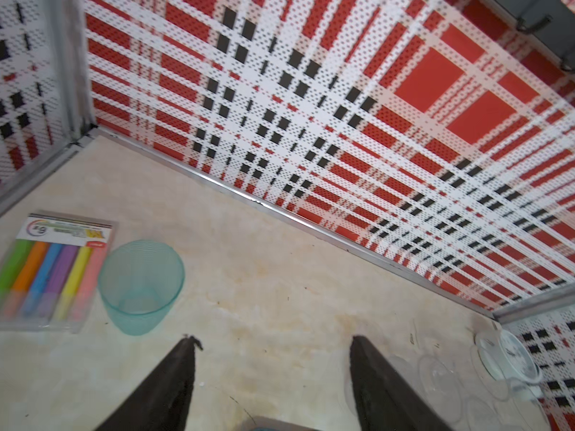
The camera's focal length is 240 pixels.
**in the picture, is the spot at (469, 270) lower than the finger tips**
no

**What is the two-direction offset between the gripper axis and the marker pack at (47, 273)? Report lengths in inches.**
11.0 in left, 4.3 in down

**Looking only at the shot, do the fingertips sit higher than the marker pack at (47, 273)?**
no

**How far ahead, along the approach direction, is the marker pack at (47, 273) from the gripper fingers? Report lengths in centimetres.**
17.4 cm

